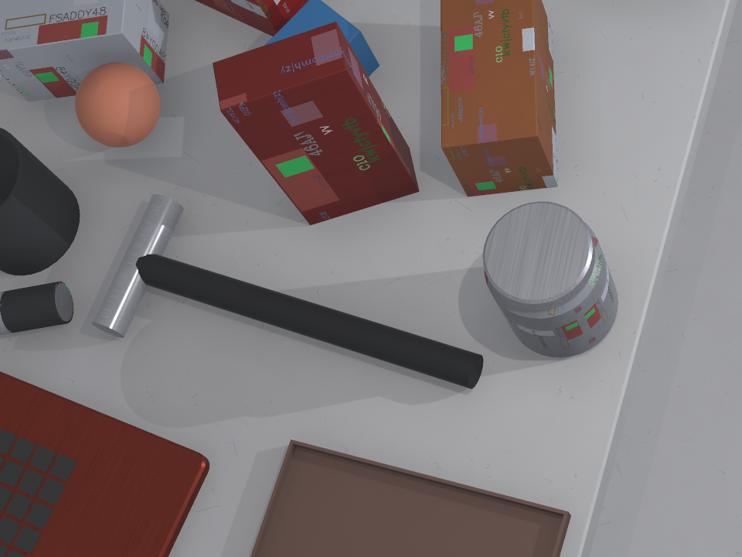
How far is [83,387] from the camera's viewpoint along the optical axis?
1.132m

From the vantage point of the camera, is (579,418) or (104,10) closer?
(579,418)

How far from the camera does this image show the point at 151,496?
106.8 centimetres

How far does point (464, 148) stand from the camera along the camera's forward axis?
3.373ft

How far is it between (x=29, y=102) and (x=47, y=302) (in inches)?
8.18

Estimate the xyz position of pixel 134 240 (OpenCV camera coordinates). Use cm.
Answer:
(-18.0, -2.9, 113.8)

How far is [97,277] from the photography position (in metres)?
1.166

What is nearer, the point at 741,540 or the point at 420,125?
the point at 420,125

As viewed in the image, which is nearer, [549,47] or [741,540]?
[549,47]

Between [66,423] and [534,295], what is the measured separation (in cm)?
38.2

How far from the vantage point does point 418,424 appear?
1043 mm

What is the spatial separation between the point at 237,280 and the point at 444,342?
0.163 metres

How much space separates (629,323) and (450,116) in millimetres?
188

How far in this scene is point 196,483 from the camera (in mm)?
1064

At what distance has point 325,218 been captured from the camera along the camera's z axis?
44.19 inches

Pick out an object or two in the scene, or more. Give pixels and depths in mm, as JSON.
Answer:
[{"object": "jar", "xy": [550, 279], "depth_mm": 944}, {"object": "hammer", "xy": [263, 305], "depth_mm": 1085}]

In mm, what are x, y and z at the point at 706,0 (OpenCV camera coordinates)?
(248, -205, 1104)

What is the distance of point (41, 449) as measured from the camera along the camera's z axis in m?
1.107
